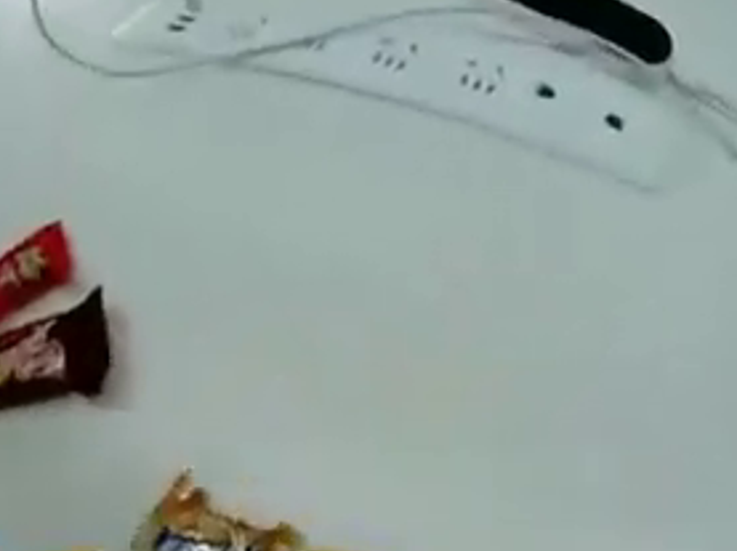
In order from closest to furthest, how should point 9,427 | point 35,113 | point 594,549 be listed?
point 594,549, point 9,427, point 35,113

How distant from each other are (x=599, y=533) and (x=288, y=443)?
0.096m

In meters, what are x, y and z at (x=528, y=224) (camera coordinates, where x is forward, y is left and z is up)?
(0.196, -0.058, 0.018)

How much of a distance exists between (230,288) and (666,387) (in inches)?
5.89

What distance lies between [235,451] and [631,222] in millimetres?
159

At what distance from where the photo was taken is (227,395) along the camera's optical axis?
0.165 metres

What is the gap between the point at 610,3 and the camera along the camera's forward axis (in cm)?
24.9

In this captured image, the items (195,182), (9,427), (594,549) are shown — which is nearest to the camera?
(594,549)

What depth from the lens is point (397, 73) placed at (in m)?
0.246

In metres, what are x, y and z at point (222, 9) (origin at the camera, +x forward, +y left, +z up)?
(0.293, 0.076, 0.155)

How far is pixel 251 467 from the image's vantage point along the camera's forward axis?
0.153m

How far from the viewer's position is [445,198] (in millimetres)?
204

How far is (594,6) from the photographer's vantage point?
24.9cm

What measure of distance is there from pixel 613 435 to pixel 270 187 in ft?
0.489

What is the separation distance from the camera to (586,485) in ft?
0.480

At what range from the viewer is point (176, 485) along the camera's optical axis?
147mm

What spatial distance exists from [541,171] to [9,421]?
21.6 cm

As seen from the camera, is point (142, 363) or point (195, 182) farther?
point (195, 182)

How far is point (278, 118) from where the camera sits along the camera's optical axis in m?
0.234

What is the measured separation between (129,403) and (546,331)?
0.443 feet

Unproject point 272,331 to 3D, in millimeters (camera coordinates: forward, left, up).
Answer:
(177, 30, -18)

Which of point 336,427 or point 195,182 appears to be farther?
point 195,182

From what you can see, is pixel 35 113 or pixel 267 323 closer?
pixel 267 323
